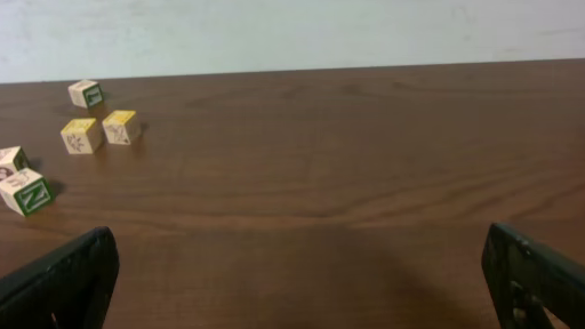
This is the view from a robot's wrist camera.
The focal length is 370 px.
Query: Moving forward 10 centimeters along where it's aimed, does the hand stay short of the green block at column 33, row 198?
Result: Yes
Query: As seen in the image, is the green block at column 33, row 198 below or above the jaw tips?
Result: The green block at column 33, row 198 appears above the jaw tips in the image.
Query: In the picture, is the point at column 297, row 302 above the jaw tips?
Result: No.
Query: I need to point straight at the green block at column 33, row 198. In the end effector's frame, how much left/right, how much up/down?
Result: It's 24.5 centimeters to the left and 13.8 centimeters down in the gripper's frame.
